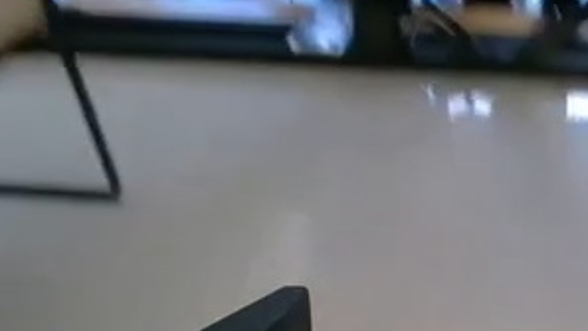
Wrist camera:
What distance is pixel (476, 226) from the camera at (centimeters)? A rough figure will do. Maybe 42 cm.
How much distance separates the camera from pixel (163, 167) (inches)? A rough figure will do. Its depth is about 20 in.
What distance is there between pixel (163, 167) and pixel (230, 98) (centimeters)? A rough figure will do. Best guess: 11 cm.
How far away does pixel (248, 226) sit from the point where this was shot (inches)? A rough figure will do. 17 in, roughly.
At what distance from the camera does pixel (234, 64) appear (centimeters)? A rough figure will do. I'd say 65 cm.
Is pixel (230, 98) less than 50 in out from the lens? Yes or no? Yes
